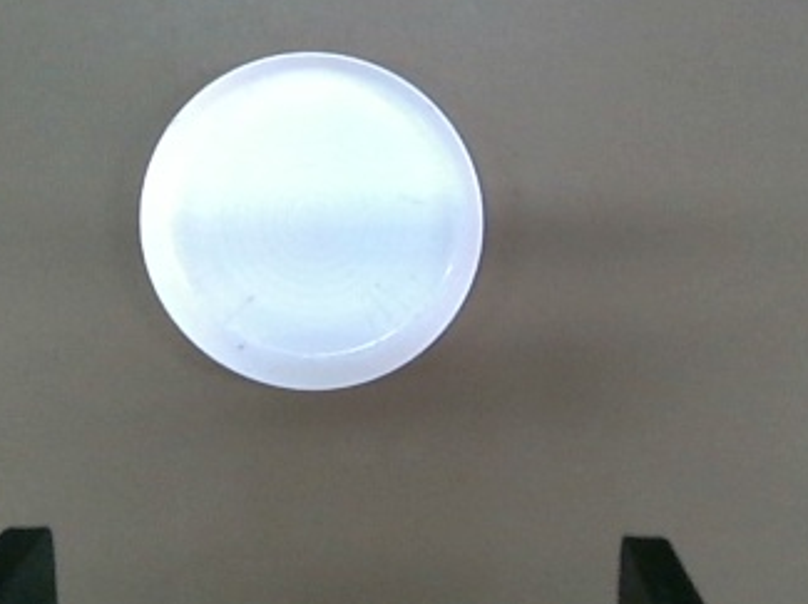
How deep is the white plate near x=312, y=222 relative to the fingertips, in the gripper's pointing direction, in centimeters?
About 37.3 centimetres.
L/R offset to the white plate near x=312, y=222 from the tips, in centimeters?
3.9 centimetres to the left.
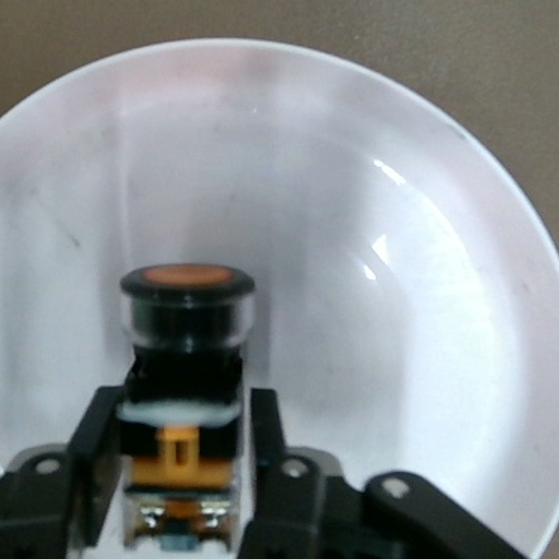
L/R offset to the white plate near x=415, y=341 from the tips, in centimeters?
6.2 centimetres to the right.
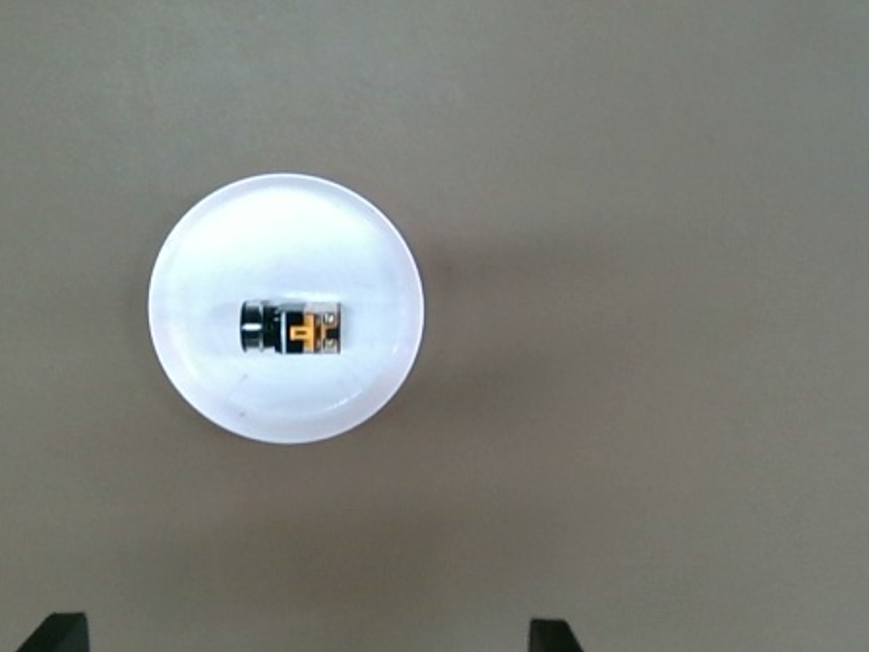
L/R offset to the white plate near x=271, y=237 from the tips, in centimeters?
4.9 centimetres to the left.
